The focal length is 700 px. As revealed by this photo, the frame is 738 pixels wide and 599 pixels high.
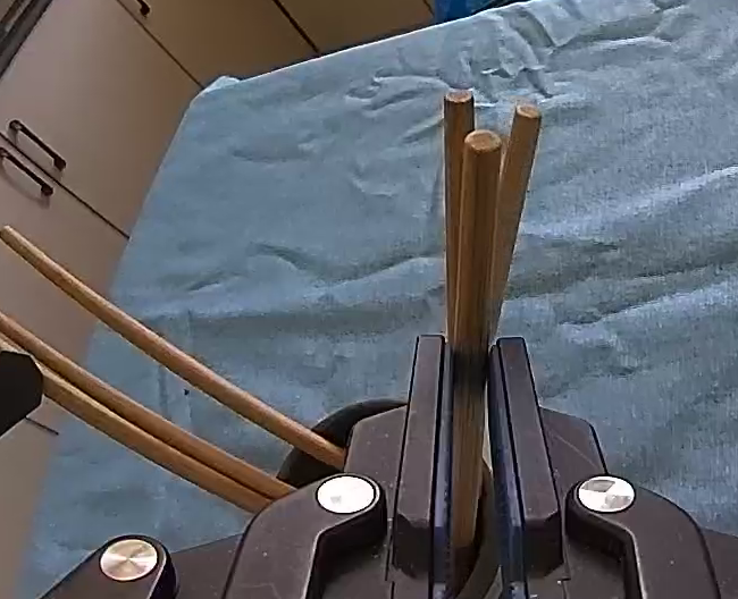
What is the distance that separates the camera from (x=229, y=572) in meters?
0.075

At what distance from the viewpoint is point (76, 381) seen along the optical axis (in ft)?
0.657

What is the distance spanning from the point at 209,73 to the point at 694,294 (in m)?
1.361

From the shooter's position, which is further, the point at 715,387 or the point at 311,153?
the point at 311,153

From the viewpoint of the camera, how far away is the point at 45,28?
109.2 cm

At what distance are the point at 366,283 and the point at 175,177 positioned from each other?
24.8 centimetres

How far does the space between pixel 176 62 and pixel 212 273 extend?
41.53 inches

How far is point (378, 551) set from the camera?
8.1 cm

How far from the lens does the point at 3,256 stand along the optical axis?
1034 millimetres

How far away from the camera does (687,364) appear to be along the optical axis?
273 mm

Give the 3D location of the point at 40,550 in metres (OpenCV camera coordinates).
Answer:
(-0.236, 0.187, 0.438)

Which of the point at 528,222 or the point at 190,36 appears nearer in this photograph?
the point at 528,222

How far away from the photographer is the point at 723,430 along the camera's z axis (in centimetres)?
25.3

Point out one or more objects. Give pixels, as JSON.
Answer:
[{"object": "holder", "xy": [472, 596]}]

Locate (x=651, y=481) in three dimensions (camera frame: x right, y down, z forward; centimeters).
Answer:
(11.1, 7.8, 26.2)

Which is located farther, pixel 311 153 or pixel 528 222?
pixel 311 153

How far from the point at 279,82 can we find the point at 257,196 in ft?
0.391

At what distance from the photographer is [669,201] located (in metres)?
0.309
